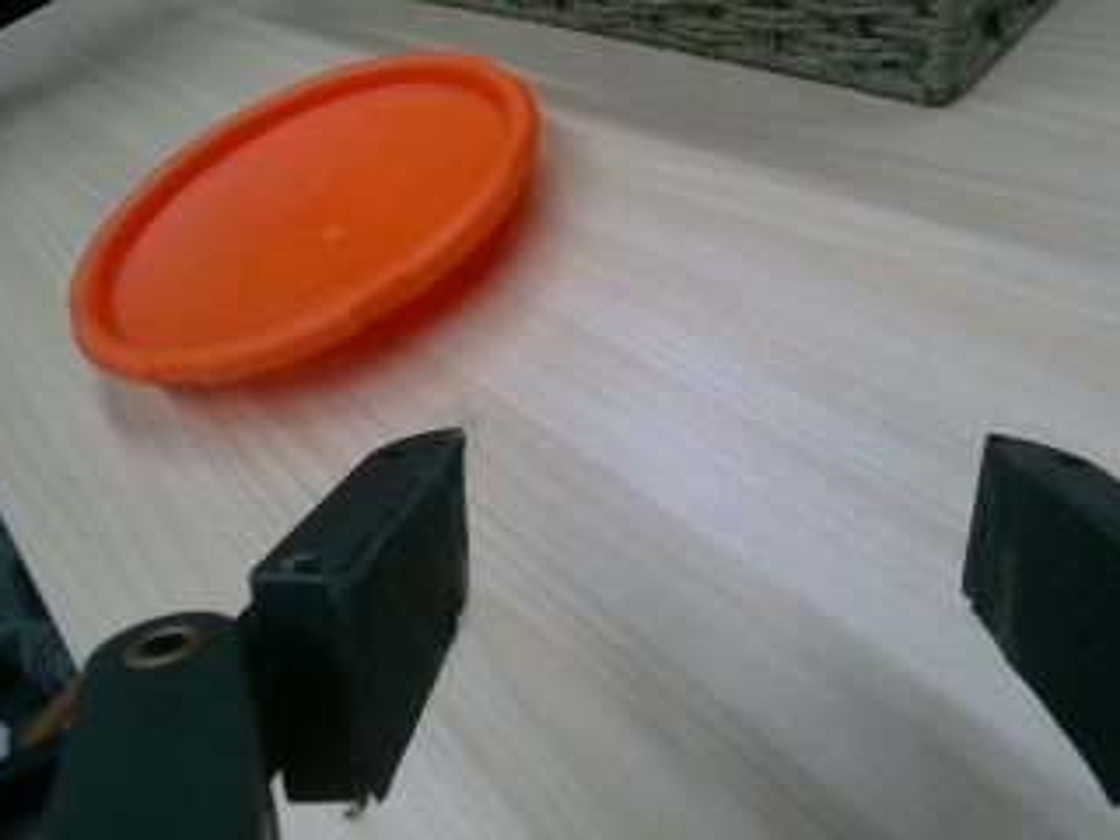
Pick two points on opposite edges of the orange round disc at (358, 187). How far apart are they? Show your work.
Physical size ≈ 14.5 cm
Edges: (83, 345), (526, 91)
Apparent size = √((526 − 83)² + (345 − 91)²) = 511 px
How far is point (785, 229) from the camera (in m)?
0.199
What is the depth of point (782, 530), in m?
0.147
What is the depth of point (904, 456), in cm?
15.0
